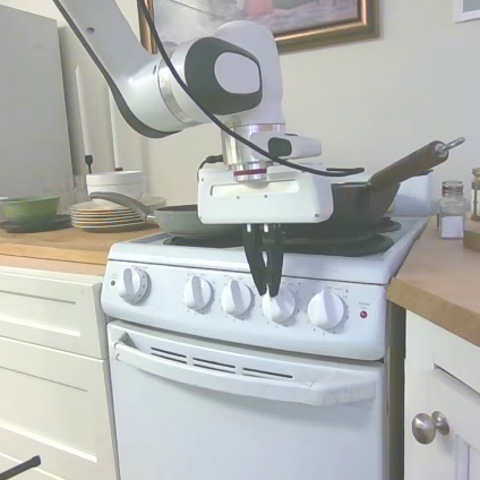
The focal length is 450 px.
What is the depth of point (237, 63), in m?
0.497
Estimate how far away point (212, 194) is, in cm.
63.0
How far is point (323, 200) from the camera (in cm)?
53.3
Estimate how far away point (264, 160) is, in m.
0.549
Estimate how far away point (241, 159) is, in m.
0.559
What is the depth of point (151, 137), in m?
0.588
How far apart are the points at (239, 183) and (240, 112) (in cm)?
11.1
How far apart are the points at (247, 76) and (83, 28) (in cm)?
19.1
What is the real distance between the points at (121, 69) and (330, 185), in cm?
28.7
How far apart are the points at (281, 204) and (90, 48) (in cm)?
29.1
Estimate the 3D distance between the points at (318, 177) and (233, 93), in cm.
13.9
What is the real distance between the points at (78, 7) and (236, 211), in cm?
30.0
